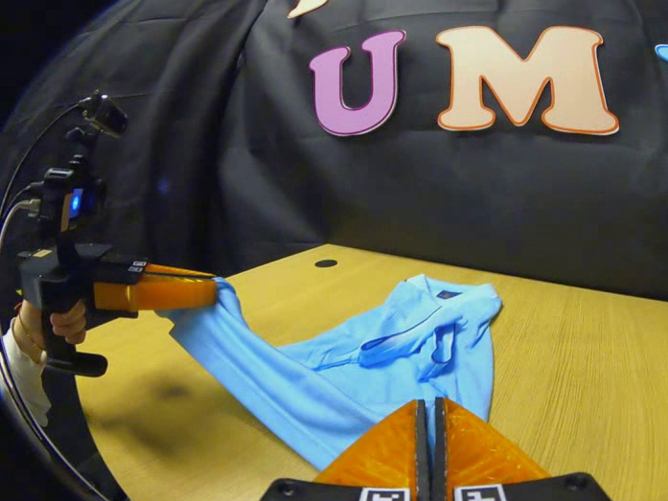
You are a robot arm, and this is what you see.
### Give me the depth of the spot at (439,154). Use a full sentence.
Relative to the camera, the spot at (439,154) sits at a depth of 58.8 cm.

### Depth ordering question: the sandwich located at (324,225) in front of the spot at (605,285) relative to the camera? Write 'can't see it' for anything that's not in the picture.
can't see it

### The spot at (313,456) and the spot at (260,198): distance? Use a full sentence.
Between the spot at (313,456) and the spot at (260,198), the distance is 85.6 cm.

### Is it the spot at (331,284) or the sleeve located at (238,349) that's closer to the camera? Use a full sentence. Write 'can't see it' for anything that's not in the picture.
In this photo, of the spot at (331,284) and the sleeve located at (238,349), the one closer to the camera is the sleeve located at (238,349).

